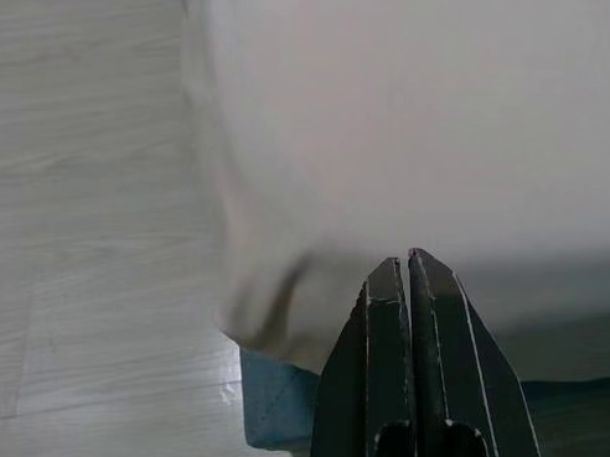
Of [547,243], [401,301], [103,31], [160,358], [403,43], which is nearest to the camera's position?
[401,301]

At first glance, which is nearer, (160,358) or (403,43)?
(403,43)

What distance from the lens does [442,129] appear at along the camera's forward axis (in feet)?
0.530

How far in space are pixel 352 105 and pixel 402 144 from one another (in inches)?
0.89

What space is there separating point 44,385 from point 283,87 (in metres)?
0.533

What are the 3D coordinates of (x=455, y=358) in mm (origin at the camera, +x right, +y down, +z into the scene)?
(22, 19, 73)

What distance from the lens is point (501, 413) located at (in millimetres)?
67

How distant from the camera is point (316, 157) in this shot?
0.162 m

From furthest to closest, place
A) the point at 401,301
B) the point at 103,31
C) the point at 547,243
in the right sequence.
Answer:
1. the point at 103,31
2. the point at 547,243
3. the point at 401,301

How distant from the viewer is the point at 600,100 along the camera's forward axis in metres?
0.161

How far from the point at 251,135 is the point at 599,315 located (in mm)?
131

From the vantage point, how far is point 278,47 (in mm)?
184

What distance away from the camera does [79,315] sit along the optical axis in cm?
61.1

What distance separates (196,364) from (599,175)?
496 millimetres

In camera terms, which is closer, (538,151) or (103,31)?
(538,151)

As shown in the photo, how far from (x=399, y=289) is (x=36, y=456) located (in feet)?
1.911

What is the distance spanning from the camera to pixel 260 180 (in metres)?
0.166

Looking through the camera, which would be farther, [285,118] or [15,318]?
[15,318]

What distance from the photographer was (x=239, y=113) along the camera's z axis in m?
0.179

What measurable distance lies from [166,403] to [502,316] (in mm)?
476

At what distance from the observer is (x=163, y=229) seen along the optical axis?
65.0 centimetres

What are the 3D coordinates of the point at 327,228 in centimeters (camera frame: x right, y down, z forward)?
(0.7, 0.0, 15.3)

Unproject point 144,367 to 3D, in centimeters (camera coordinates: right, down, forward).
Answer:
(-17.5, 15.2, 57.5)
